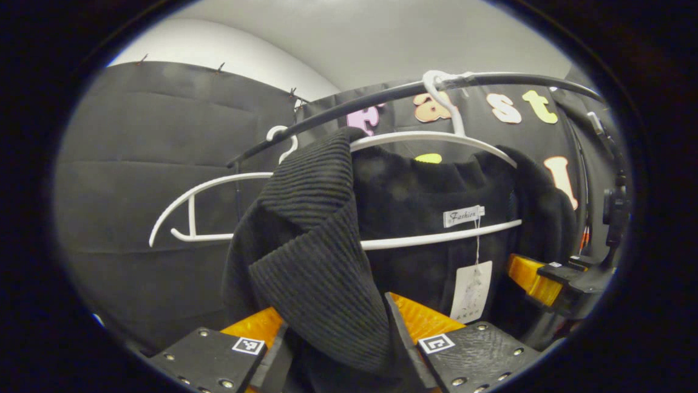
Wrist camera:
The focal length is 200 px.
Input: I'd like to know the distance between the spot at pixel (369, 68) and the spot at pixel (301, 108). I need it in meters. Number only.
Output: 1.889
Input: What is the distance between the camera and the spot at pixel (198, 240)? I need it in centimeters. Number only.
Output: 18.6
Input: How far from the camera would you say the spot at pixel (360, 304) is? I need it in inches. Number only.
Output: 3.0
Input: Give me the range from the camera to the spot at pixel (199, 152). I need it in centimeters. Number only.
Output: 69.9
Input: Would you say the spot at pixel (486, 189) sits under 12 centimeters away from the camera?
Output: Nope
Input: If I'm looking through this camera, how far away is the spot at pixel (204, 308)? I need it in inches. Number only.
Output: 21.4
